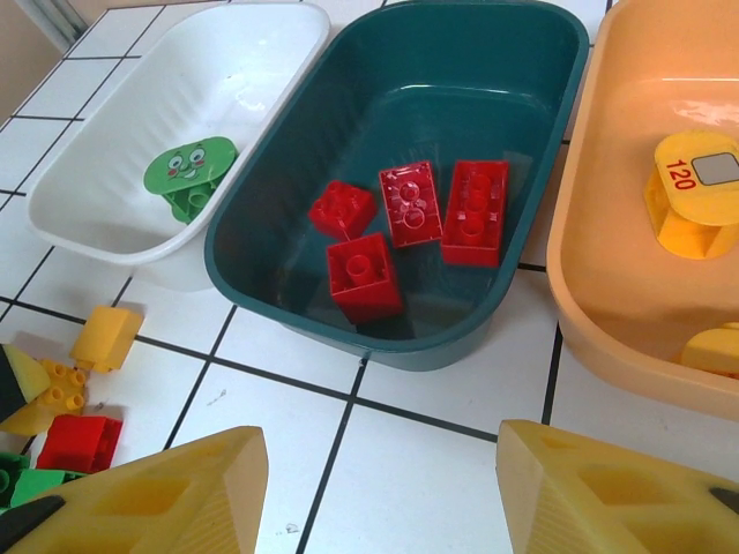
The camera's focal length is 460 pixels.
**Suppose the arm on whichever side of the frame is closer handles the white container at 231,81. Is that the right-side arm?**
no

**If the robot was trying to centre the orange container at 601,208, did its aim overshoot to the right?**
no

